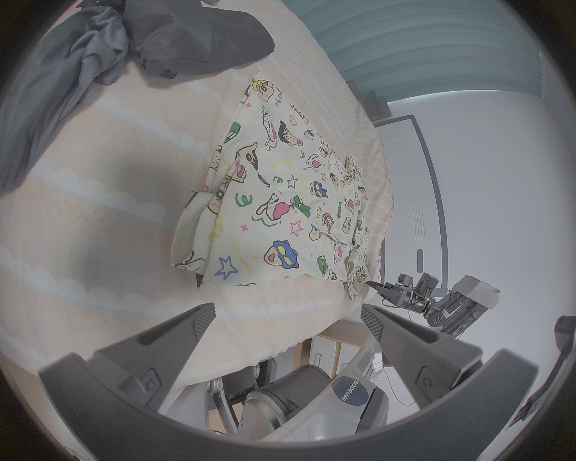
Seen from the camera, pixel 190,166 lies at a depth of 5.3 in.
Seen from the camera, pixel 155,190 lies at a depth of 4.3 in.
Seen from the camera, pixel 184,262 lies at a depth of 4.3 in.
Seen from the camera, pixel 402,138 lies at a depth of 41.2 in.
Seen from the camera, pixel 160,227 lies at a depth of 4.4 in.
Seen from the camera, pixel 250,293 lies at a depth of 7.1 in.
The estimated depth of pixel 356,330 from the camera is 35.3 in.
